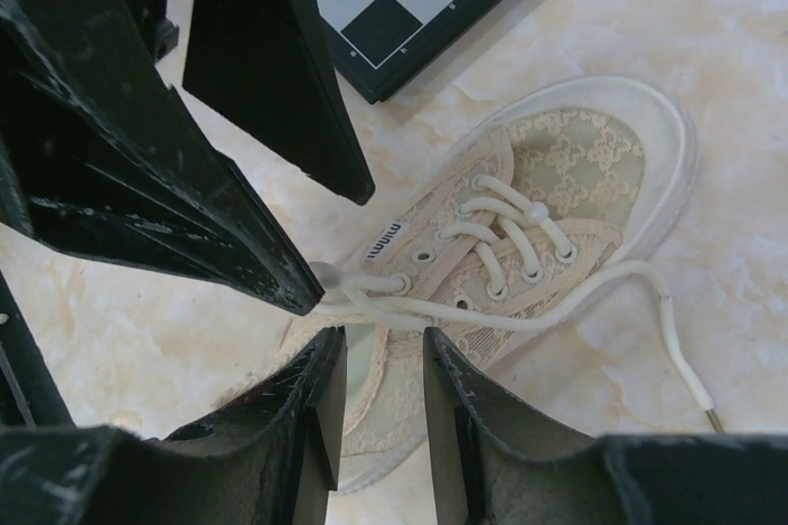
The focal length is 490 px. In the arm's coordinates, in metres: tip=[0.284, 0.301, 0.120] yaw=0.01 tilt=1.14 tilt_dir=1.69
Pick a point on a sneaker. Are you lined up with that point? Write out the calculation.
Sneaker: at (541, 215)
Spot straight below the gripper: (405, 350)
Error right in the picture ≈ 0.054 m
Error up in the picture ≈ 0.052 m
Picture right, in the arm's axes = (cos(yaw), sin(yaw)) = (cos(0.01), sin(0.01)) = (1.000, 0.010)
Picture up, in the arm's axes = (-sin(yaw), cos(yaw)) = (-0.010, 1.000)
Move = error right × picture right + error up × picture up = 0.054 × (1.000, 0.010) + 0.052 × (-0.010, 1.000) = (0.053, 0.053) m
New position = tip + move = (0.284, 0.301) + (0.053, 0.053) = (0.337, 0.354) m
Length of the move = √(0.053² + 0.053²) = 0.075 m
Lined up (within 0.02 m)? 0.075 ≥ 0.02, so no
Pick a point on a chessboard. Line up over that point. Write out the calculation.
Chessboard: at (388, 36)
Spot straight below the gripper: (405, 350)
Error right in the picture ≈ -0.016 m
Error up in the picture ≈ 0.178 m
Picture right, in the arm's axes = (cos(yaw), sin(yaw)) = (cos(0.01), sin(0.01)) = (1.000, 0.010)
Picture up, in the arm's axes = (-sin(yaw), cos(yaw)) = (-0.010, 1.000)
Move = error right × picture right + error up × picture up = -0.016 × (1.000, 0.010) + 0.178 × (-0.010, 1.000) = (-0.018, 0.178) m
New position = tip + move = (0.284, 0.301) + (-0.018, 0.178) = (0.266, 0.479) m
Length of the move = √((-0.018)² + 0.178²) = 0.179 m
Lined up already (within 0.02 m)? 0.179 ≥ 0.02, so no
